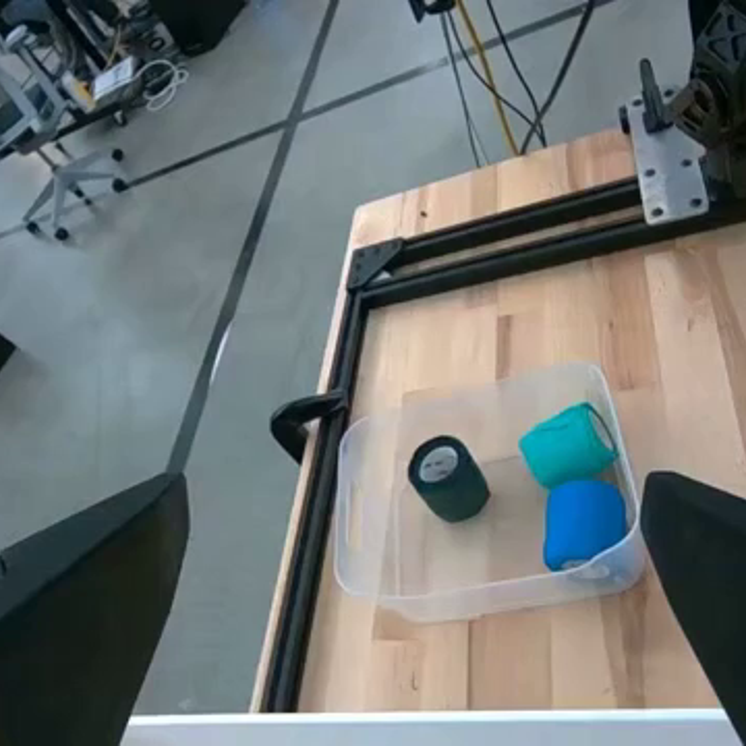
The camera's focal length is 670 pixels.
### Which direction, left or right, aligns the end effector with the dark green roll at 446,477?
Right

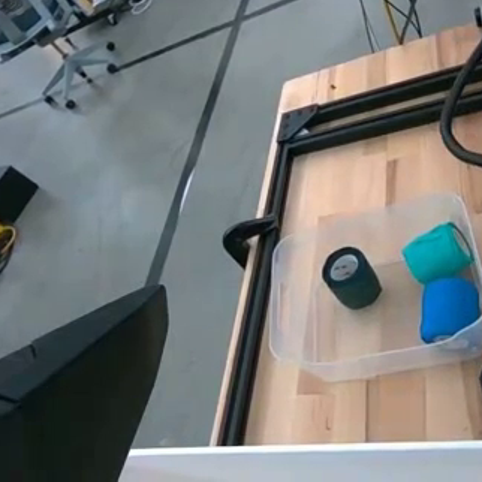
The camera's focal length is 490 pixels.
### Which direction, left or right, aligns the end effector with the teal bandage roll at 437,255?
Right

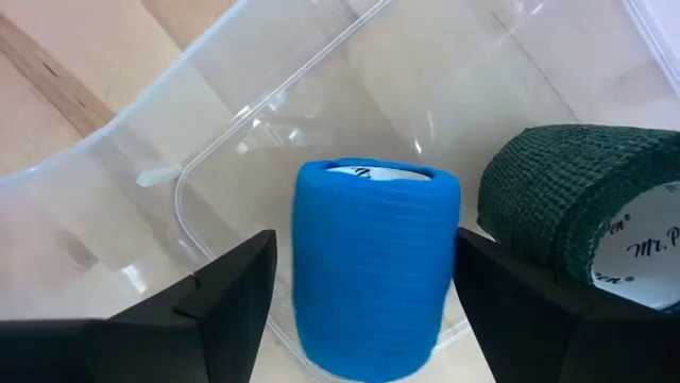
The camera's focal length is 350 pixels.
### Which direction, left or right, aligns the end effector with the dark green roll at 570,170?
Right

